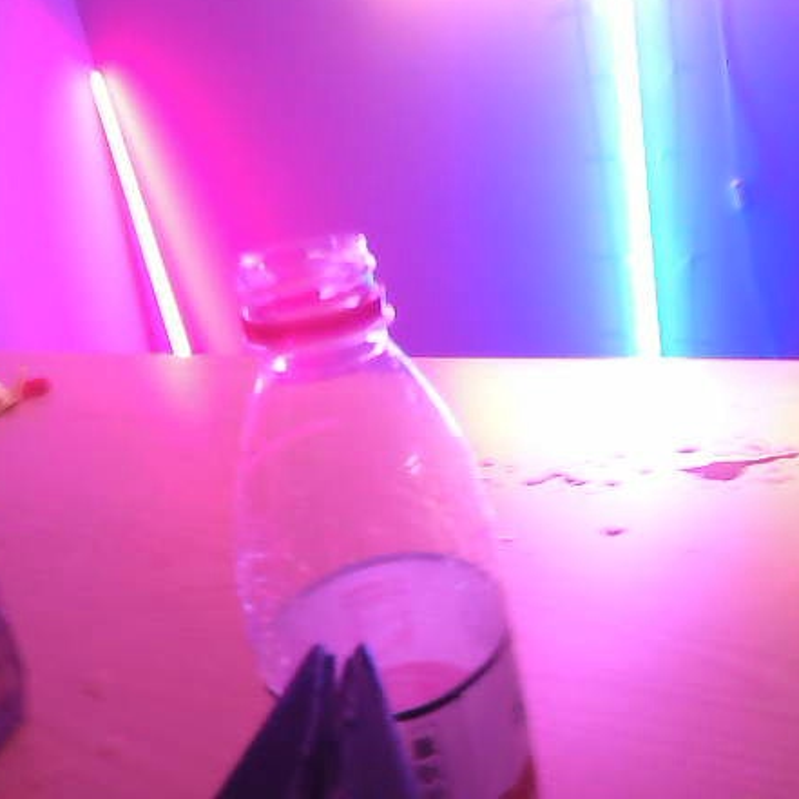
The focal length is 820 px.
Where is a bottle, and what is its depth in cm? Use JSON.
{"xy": [361, 508], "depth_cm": 18.1}
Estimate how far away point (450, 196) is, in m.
2.054
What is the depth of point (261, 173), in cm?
231.1
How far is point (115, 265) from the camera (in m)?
2.576
